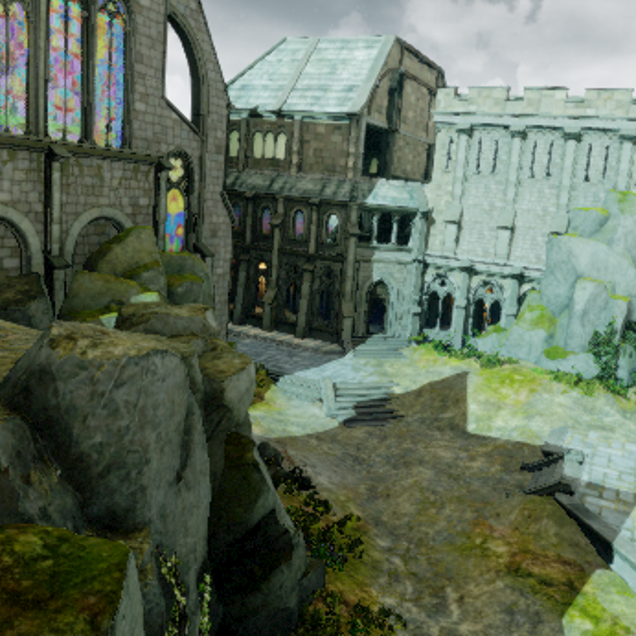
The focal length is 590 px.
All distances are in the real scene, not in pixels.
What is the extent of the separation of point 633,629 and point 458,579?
16.1 ft

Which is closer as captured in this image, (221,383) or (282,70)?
(221,383)

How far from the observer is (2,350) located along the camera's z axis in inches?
541

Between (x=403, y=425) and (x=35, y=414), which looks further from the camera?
(x=403, y=425)

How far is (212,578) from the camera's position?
13.6 meters

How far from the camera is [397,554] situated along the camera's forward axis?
63.9 ft

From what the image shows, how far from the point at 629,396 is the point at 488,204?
45.8 feet

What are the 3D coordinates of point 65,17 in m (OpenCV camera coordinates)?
(-10.04, -12.23, 24.37)

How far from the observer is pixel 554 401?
2850 cm

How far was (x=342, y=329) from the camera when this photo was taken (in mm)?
37116

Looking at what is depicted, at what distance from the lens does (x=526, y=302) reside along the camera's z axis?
3453 cm

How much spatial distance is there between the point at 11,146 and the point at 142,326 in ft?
38.9

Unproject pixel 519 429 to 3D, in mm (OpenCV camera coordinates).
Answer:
(9470, 5095, 26808)

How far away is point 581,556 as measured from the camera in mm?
18276

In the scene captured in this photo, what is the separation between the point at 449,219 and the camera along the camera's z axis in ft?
119

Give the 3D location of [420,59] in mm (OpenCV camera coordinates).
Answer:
(7815, -19578, 42551)

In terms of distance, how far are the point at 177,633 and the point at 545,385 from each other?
24256 mm

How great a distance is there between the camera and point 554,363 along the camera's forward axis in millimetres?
31947

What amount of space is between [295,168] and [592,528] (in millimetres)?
28684

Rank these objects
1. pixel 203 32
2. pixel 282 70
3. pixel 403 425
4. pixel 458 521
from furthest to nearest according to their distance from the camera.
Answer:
pixel 282 70, pixel 203 32, pixel 403 425, pixel 458 521

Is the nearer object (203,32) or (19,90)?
(203,32)

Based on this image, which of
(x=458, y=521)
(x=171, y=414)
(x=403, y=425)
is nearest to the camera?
(x=171, y=414)

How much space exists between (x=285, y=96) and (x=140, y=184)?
49.5 feet
